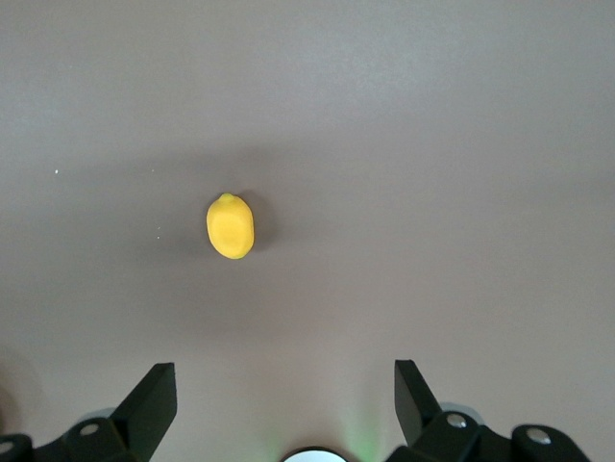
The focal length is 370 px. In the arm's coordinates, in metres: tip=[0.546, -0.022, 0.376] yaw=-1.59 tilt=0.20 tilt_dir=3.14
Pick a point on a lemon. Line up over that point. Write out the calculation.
Lemon: at (229, 214)
Where the gripper would land: (298, 191)
Offset right in the picture ≈ -0.090 m
Offset up in the picture ≈ -0.018 m
Picture right, in the arm's axes = (cos(yaw), sin(yaw)) = (cos(-1.59), sin(-1.59)) = (-0.019, -1.000)
Picture up, in the arm's axes = (-sin(yaw), cos(yaw)) = (1.000, -0.019)
Move = offset right · picture right + offset up · picture up = -0.090 · (-0.019, -1.000) + (-0.018) · (1.000, -0.019) = (-0.016, 0.090) m
Goal = tip + move = (0.546, -0.022) + (-0.016, 0.090) = (0.530, 0.068) m
Distance to move = √((-0.016)² + 0.090²) = 0.091 m
Lined up already (within 0.02 m)? 0.091 ≥ 0.02, so no
